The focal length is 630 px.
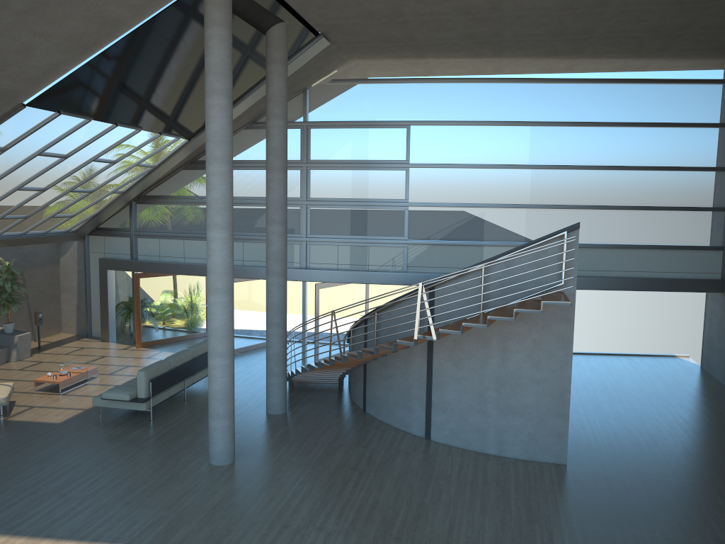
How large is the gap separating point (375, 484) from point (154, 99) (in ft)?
25.1

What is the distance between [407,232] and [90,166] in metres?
7.00

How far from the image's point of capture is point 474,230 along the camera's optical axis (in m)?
14.6

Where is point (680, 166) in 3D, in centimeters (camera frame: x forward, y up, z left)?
(1414, 237, -717)

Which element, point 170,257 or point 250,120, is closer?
point 250,120

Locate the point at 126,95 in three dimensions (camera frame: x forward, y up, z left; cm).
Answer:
(1056, 297, 397)

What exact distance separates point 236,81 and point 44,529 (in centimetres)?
845

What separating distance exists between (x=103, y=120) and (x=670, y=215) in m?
12.2

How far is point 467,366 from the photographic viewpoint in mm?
9840

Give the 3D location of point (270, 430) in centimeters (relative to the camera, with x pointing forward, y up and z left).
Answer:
(1069, -269, 156)

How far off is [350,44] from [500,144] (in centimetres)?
409

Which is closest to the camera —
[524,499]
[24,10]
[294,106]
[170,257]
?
[24,10]

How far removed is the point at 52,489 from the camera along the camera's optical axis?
27.5 ft

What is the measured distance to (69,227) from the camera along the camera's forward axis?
16.2 metres

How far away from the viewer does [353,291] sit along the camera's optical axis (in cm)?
1604

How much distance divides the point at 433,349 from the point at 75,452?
5.77 meters

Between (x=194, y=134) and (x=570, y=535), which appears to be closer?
(x=570, y=535)

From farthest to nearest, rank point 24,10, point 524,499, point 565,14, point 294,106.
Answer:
point 294,106 → point 565,14 → point 524,499 → point 24,10

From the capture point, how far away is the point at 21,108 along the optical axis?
9.27 m

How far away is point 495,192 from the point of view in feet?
47.4

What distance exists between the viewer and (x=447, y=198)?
47.8ft

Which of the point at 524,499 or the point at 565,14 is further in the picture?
the point at 565,14

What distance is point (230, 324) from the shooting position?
909 cm
